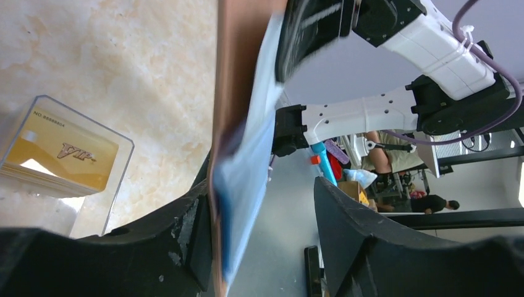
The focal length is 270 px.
Give the depth of the yellow card @ (x=59, y=151) relative to the camera.
(1) 3 centimetres
(2) 11 centimetres
(3) 24 centimetres
(4) 5 centimetres
Answer: 3
In order to align with the yellow card @ (x=59, y=151), should the arm translate left or right?
(1) left
(2) right
Answer: 1
